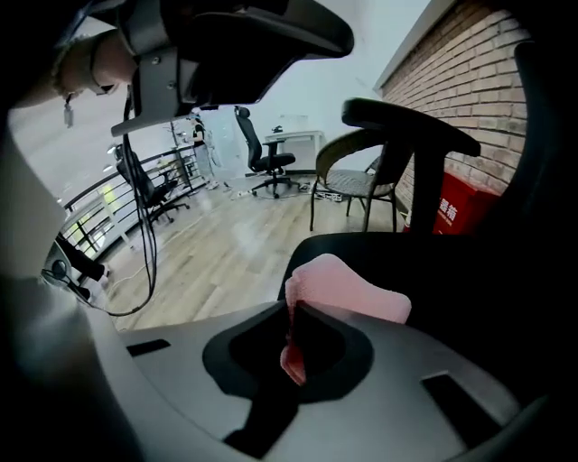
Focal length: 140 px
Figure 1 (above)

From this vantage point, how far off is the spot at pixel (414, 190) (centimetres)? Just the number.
18.0
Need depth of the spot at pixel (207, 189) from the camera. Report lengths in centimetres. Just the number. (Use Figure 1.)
277.8
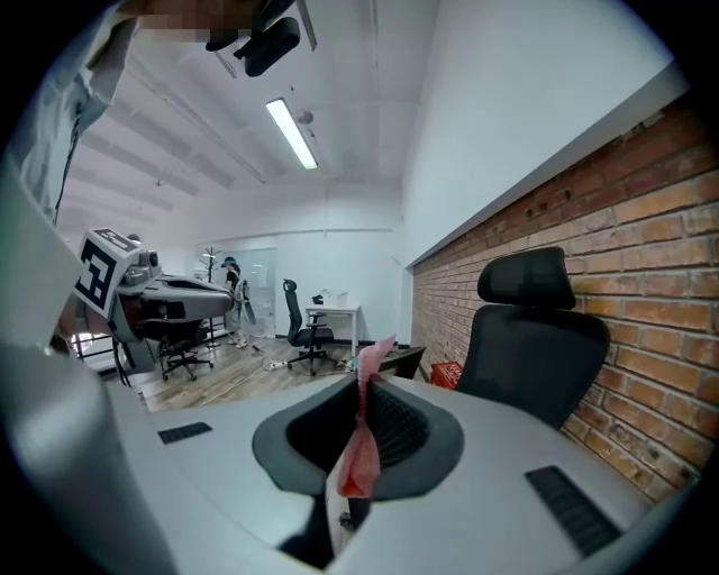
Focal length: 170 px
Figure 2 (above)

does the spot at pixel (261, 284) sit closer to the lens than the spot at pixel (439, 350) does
No.
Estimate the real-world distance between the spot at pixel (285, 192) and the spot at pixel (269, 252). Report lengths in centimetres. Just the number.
138.1
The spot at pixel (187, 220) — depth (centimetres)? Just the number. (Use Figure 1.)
150.7
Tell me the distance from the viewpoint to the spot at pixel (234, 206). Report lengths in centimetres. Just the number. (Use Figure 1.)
166.4
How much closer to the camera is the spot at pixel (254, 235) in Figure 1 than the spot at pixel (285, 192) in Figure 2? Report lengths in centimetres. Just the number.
222.2
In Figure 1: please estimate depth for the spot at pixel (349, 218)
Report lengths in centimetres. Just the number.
112.9
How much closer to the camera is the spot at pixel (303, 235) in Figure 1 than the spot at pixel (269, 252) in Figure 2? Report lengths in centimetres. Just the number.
239.7
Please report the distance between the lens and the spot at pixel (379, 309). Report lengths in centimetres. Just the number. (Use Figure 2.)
315.6
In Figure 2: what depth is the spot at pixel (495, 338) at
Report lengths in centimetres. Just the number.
56.0
